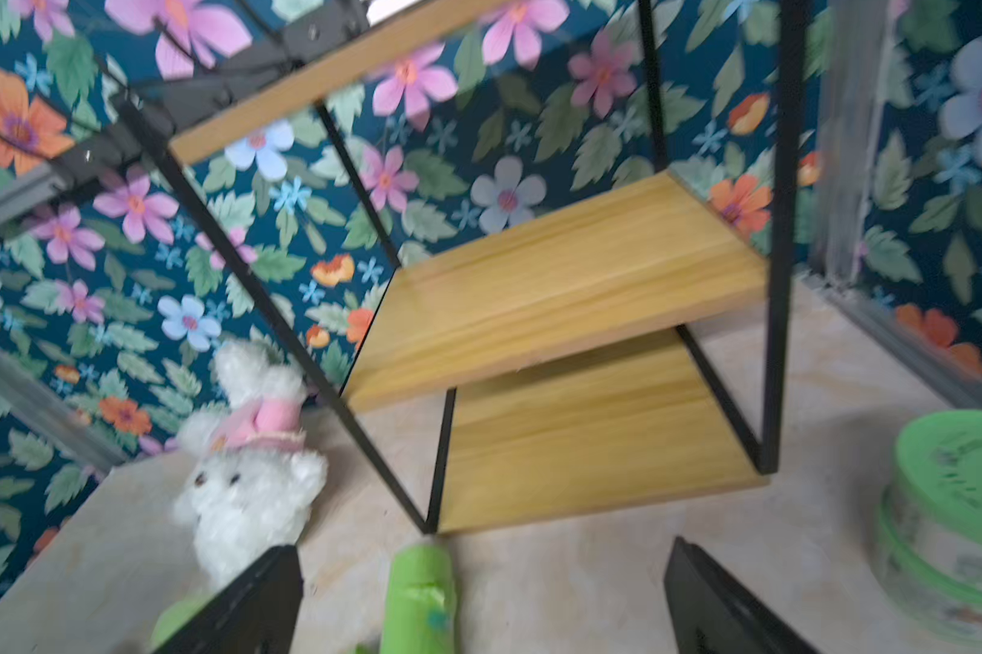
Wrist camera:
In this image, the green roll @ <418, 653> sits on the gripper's left.
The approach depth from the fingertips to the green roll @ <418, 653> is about 89mm.
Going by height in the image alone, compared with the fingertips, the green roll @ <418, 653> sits lower.
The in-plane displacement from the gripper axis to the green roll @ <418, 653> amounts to 41mm left and 205mm down.
